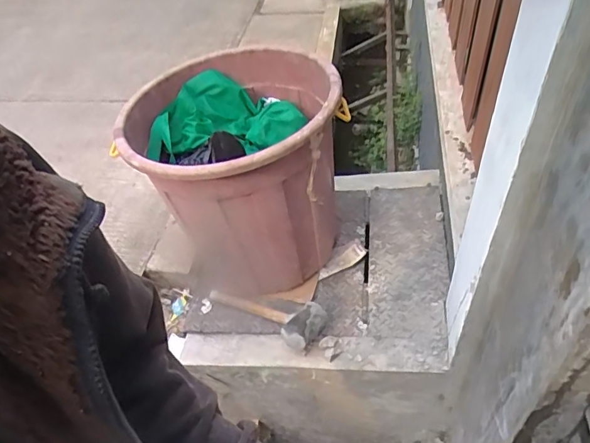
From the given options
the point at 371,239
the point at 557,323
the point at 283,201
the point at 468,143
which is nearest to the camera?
the point at 557,323

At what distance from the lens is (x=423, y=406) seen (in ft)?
3.62

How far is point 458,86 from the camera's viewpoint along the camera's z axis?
4.270ft

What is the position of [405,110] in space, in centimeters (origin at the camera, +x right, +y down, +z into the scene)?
(44.7, -44.9, 195.4)

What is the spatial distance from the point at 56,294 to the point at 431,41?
1694 millimetres

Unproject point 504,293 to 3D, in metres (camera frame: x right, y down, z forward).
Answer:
(0.334, 0.115, 0.770)

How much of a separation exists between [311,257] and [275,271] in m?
0.11

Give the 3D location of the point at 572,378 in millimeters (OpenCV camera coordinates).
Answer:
(320, 181, 558)

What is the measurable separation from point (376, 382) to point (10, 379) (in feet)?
3.14

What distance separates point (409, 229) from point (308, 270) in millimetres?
327

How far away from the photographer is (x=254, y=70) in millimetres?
1246

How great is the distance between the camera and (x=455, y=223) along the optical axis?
1036 millimetres

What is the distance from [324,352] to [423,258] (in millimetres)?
341

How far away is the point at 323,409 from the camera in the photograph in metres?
1.18

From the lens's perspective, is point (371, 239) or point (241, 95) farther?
point (371, 239)

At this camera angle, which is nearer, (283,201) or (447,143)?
(283,201)

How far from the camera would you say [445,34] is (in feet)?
5.38

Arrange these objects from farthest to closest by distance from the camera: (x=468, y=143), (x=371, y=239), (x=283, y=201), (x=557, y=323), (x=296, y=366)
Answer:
(x=371, y=239), (x=468, y=143), (x=296, y=366), (x=283, y=201), (x=557, y=323)

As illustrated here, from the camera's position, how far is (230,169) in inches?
33.75

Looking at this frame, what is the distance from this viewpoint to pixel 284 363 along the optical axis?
3.502 feet

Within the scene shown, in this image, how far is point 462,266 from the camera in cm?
99.2

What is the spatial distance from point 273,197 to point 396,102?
1397 mm

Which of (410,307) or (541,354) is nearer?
(541,354)
